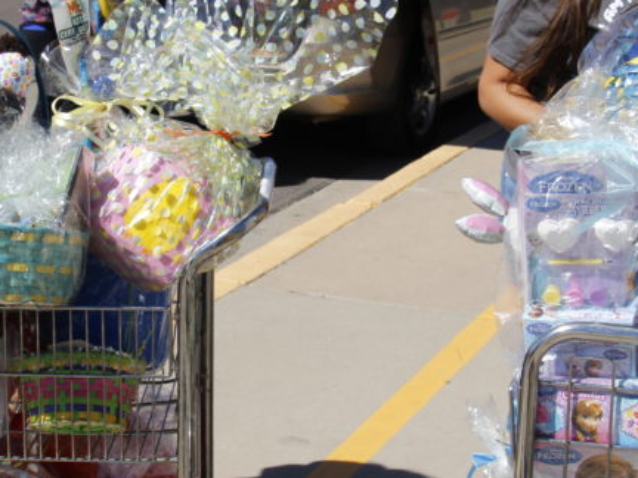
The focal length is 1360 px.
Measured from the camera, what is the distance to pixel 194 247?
8.35 feet

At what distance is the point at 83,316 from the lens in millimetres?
2602

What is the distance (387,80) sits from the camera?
802 centimetres

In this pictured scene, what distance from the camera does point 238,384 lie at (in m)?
4.77

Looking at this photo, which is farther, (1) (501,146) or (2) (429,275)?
(1) (501,146)

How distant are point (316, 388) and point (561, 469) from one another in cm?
235

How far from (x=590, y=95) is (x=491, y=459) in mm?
799

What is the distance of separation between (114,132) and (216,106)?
207 mm

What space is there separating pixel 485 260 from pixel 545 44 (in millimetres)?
3214

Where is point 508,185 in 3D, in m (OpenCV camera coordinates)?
(0.40, -0.11, 2.87)

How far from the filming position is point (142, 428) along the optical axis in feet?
9.17

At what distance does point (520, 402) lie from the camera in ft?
7.82

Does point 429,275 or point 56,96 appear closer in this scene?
point 56,96

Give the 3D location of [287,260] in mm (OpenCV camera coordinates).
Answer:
(-144, 96, 6107)

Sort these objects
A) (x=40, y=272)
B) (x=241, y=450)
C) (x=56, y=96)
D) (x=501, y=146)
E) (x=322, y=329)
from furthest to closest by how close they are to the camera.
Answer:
(x=501, y=146) → (x=322, y=329) → (x=241, y=450) → (x=56, y=96) → (x=40, y=272)

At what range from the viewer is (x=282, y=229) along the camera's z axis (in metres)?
6.93

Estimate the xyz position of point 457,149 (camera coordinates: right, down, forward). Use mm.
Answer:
(829, -539, 8240)

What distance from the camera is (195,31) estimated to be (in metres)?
2.72

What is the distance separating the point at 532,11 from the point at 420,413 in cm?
183

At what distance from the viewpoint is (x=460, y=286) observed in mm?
5887

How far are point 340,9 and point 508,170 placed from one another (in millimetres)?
489

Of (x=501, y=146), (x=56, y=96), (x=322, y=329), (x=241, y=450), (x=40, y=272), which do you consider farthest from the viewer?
(x=501, y=146)

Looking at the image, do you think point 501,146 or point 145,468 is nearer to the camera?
point 145,468
